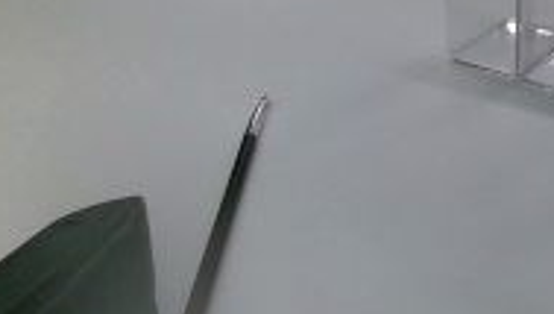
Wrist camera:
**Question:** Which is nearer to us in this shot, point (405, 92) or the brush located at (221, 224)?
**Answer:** The brush located at (221, 224)

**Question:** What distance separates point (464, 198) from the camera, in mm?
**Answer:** Approximately 227 mm

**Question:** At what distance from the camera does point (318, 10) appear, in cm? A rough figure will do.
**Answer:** Approximately 40 cm

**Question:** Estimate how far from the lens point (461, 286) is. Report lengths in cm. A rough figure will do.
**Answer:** Approximately 19 cm

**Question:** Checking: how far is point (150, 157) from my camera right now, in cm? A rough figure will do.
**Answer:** Approximately 29 cm

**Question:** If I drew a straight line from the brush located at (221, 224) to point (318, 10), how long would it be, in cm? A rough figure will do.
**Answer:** Approximately 20 cm

